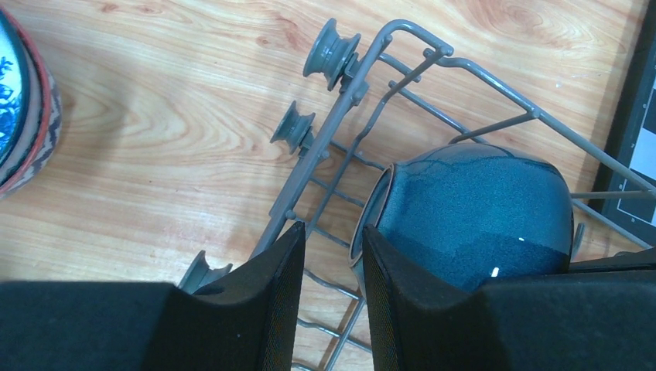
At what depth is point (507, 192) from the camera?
0.13m

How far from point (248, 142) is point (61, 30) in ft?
0.43

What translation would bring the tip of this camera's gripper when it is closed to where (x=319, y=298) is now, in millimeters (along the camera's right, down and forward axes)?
(-10, 57, 81)

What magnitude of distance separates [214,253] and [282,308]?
14.9cm

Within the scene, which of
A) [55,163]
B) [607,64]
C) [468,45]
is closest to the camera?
[55,163]

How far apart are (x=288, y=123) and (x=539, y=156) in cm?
20.6

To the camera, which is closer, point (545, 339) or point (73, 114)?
point (545, 339)

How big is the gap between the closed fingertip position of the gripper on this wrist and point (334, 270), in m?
0.09

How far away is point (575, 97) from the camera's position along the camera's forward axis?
11.04 inches

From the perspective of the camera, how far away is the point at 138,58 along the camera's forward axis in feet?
0.69

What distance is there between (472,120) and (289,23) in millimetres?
155

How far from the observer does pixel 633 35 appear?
0.964ft

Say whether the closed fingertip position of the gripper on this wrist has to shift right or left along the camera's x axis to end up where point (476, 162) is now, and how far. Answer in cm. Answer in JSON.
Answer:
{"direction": "right", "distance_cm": 6.1}

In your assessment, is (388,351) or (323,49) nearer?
(388,351)

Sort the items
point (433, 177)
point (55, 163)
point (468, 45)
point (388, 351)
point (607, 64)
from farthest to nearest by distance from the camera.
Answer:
point (607, 64) → point (468, 45) → point (55, 163) → point (433, 177) → point (388, 351)

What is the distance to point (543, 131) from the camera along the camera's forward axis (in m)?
0.27

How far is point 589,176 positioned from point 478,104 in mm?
118

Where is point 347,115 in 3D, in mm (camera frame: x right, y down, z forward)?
(10, -52, 239)

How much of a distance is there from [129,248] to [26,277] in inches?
2.26

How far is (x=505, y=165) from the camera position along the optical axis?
139 mm

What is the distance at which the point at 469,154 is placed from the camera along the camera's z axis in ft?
0.48

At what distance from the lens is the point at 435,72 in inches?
10.02

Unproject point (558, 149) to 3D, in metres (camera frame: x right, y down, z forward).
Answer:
(0.187, -0.033, 0.275)

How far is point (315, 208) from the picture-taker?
232 millimetres

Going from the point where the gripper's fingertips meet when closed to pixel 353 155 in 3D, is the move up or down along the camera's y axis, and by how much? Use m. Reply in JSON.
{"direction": "up", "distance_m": 0.042}

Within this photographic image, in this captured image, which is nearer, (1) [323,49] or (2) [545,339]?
(2) [545,339]

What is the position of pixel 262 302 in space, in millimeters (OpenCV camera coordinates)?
(-14, 23, 67)
